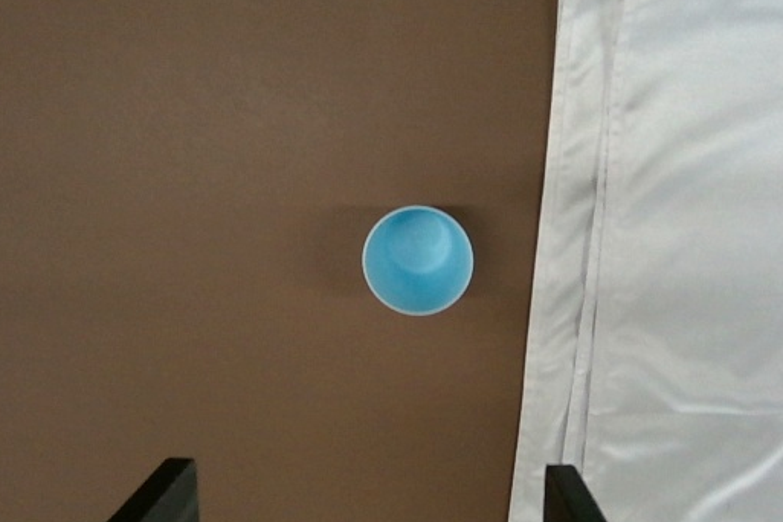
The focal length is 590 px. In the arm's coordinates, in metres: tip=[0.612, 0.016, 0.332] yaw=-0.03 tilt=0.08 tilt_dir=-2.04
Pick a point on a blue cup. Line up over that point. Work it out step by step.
Blue cup: pixel (417, 258)
Spot straight below the gripper: (410, 280)
Gap right in the image ≈ 0.006 m
Gap up in the image ≈ 0.016 m
Image right, in the arm's axes = (cos(yaw), sin(yaw)) = (cos(-0.03), sin(-0.03)) = (1.000, -0.030)
Image up, in the arm's axes = (-sin(yaw), cos(yaw)) = (0.030, 1.000)
Move = gap right × image right + gap up × image up = 0.006 × (1.000, -0.030) + 0.016 × (0.030, 1.000) = (0.006, 0.016) m
New position = tip + move = (0.612, 0.016) + (0.006, 0.016) = (0.618, 0.032) m
Distance to move = √(0.006² + 0.016²) = 0.017 m
Lined up already (within 0.02 m)? 0.017 < 0.02, so yes
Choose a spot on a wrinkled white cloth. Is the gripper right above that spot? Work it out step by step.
Wrinkled white cloth: pixel (741, 277)
Spot straight below the gripper: (410, 280)
Gap right in the image ≈ 0.273 m
Gap up in the image ≈ -0.006 m
Image right, in the arm's axes = (cos(yaw), sin(yaw)) = (cos(-0.03), sin(-0.03)) = (1.000, -0.030)
Image up, in the arm's axes = (-sin(yaw), cos(yaw)) = (0.030, 1.000)
Move = gap right × image right + gap up × image up = 0.273 × (1.000, -0.030) + (-0.006) × (0.030, 1.000) = (0.273, -0.014) m
New position = tip + move = (0.612, 0.016) + (0.273, -0.014) = (0.885, 0.002) m
Distance to move = √(0.273² + (-0.014)²) = 0.273 m
Lined up (within 0.02 m)? 0.273 ≥ 0.02, so no
